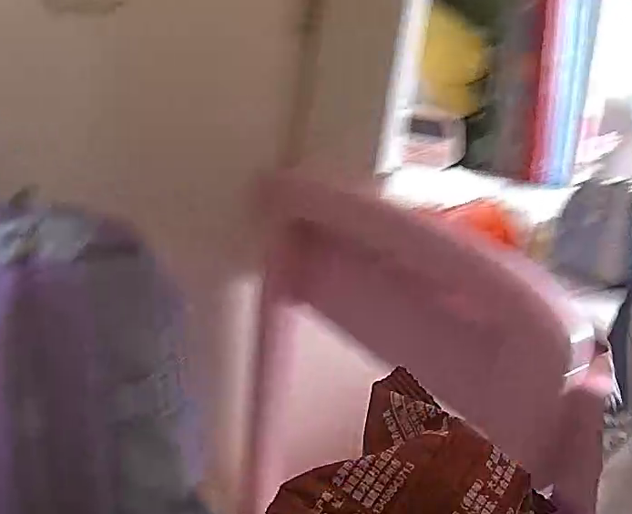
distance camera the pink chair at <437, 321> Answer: 58.5 centimetres from the camera.
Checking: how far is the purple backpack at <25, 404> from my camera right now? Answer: 61.7 centimetres or so.
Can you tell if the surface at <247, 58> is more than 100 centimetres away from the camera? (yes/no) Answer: No.
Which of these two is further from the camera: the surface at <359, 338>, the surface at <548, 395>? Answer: The more distant is the surface at <359, 338>.
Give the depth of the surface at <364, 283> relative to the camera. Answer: 69.4 centimetres, roughly.
